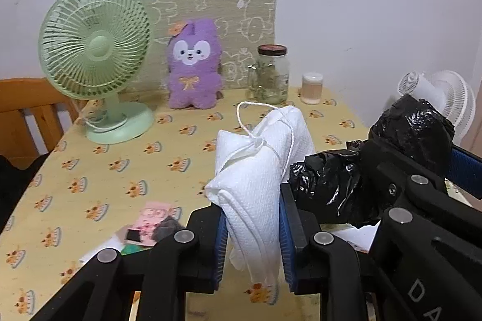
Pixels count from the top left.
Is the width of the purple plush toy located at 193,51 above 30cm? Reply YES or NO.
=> NO
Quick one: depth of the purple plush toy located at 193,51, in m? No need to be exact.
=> 0.58m
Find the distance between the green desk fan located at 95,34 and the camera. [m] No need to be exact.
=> 0.34m
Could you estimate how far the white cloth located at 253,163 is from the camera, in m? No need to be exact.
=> 0.10m
